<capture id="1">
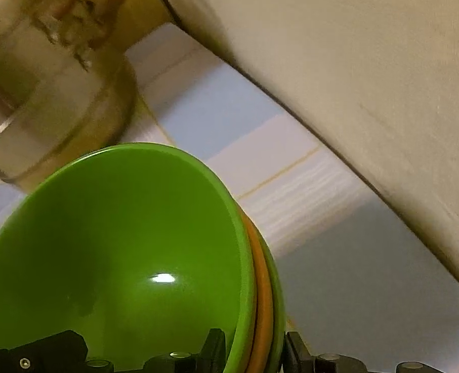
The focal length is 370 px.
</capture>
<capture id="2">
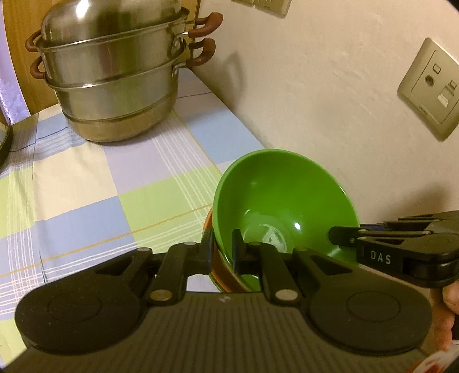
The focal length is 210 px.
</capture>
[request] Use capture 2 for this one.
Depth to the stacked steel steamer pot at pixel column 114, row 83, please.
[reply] around 26.3 centimetres
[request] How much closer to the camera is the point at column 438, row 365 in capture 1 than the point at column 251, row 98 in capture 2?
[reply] 21.5 centimetres
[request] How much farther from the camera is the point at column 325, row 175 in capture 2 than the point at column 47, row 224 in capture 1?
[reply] 2.6 centimetres
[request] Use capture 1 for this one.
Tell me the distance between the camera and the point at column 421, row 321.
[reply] around 23.2 centimetres
